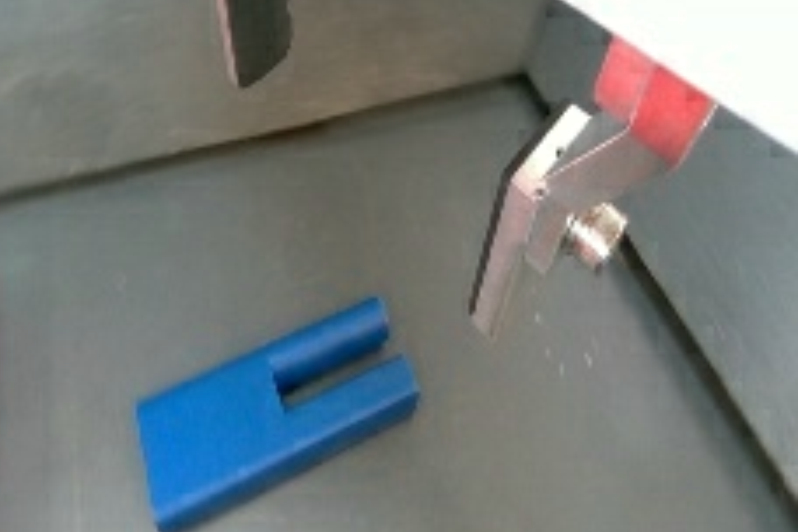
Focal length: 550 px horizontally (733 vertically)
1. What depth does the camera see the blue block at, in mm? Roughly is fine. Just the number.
192
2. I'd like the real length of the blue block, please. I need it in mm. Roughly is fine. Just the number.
96
